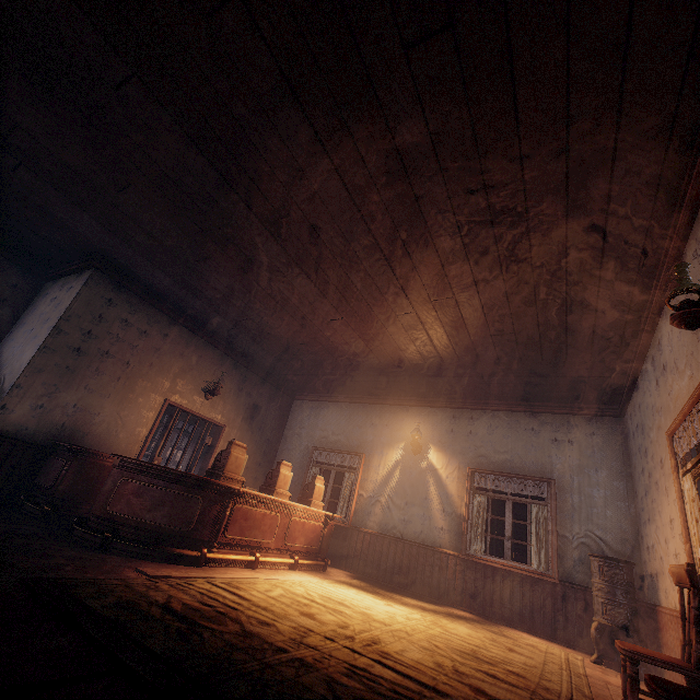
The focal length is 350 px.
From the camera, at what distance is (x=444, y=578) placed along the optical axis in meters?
6.52

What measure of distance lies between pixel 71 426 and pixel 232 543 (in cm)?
334

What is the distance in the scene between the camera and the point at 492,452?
724 centimetres

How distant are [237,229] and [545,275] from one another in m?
3.88

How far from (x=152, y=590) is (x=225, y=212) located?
401 centimetres

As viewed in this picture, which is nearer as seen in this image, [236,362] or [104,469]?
[104,469]

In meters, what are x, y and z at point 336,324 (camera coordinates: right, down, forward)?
(-0.25, -0.46, 6.27)

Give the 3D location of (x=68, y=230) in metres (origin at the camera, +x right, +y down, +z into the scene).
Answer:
(-4.49, -1.91, 5.57)

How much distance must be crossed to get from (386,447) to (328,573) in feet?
9.55

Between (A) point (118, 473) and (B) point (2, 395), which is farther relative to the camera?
(B) point (2, 395)

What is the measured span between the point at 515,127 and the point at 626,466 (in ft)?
20.2

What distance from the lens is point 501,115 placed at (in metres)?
2.75

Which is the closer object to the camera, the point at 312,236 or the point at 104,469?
the point at 312,236

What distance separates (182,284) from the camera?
6.29 meters

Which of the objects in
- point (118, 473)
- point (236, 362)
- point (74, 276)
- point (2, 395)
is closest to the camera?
point (118, 473)

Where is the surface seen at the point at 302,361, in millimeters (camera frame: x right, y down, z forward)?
(-1113, 269, 8188)

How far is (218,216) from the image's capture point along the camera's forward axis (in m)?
4.50

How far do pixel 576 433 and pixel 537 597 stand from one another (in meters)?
2.94

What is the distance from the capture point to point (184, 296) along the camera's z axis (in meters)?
6.68

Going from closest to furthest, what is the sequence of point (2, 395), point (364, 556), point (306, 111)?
point (306, 111) → point (2, 395) → point (364, 556)

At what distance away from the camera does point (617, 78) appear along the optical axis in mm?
2395

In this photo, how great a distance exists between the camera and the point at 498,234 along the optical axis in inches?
148

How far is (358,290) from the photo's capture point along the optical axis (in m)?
5.22
